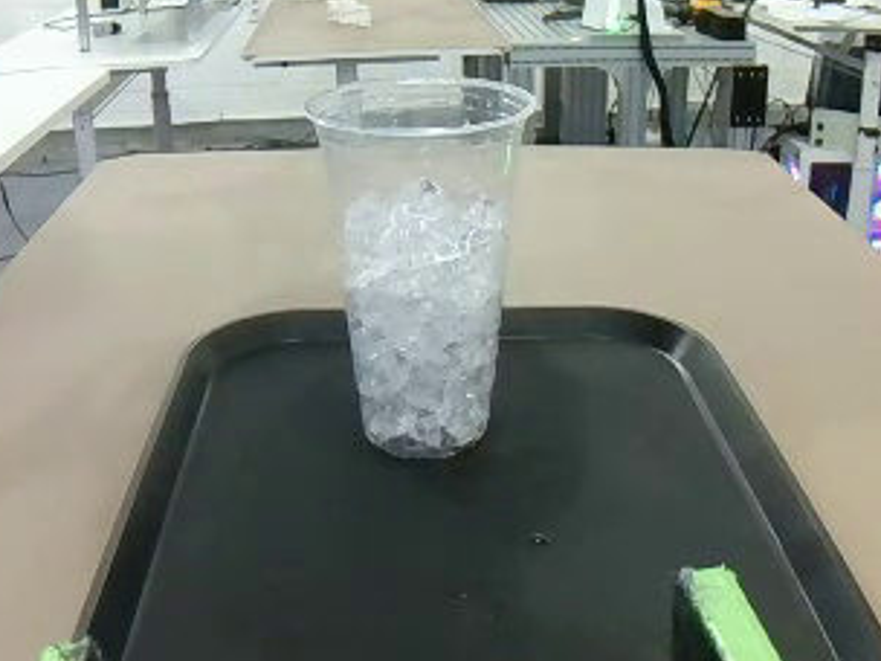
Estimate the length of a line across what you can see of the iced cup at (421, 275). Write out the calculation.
True size: about 16.1 cm
Opposite edges: (421, 79), (421, 456)
Size in pixels = 456 - 79 = 377 px
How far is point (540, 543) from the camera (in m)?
0.386
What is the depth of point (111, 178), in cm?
84.5
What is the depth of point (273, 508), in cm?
41.6
